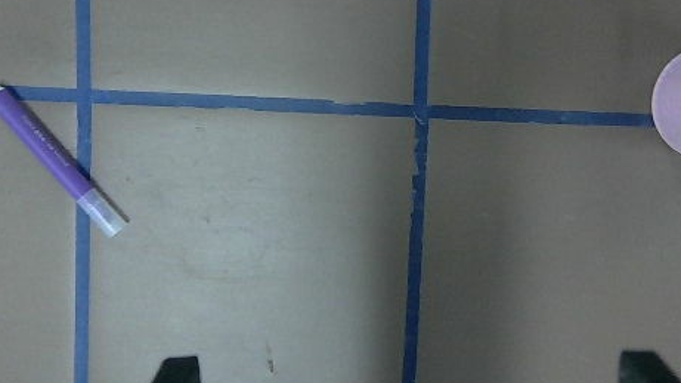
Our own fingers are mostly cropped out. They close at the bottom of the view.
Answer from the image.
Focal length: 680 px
Q: Robot self-check: advance 50 cm in gripper direction; still short of the purple pen? Answer yes or no.
A: No.
Q: Could you tell me how far to the left or right the purple pen is from the fingers?
A: 24.7 cm to the left.
Q: How much should the hand move up or down, in its own frame, to line up with the purple pen?
A: 2.2 cm up.
